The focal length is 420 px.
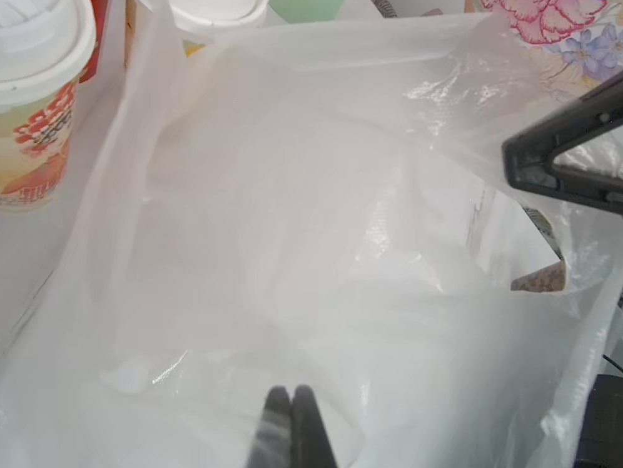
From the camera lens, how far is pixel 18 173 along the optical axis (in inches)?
9.38

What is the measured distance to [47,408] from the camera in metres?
0.278

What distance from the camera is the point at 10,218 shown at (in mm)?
296

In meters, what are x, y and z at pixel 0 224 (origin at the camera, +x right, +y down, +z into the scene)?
(-0.223, -0.007, 0.292)

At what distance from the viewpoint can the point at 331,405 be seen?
319 millimetres

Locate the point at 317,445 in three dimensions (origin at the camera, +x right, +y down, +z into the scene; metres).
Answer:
(0.001, 0.035, 0.081)

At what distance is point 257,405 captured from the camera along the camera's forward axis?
1.048ft

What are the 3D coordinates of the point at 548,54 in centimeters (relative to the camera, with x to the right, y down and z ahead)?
(30.4, -21.8, 53.2)

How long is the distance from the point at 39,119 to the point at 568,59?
0.578m

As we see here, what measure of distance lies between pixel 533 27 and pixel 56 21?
0.561 m

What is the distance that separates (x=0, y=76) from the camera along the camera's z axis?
0.531 feet

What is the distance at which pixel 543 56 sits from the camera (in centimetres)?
53.6

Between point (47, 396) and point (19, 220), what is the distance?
0.382 ft

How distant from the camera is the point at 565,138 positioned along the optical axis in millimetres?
140

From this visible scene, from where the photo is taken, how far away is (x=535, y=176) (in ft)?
0.479
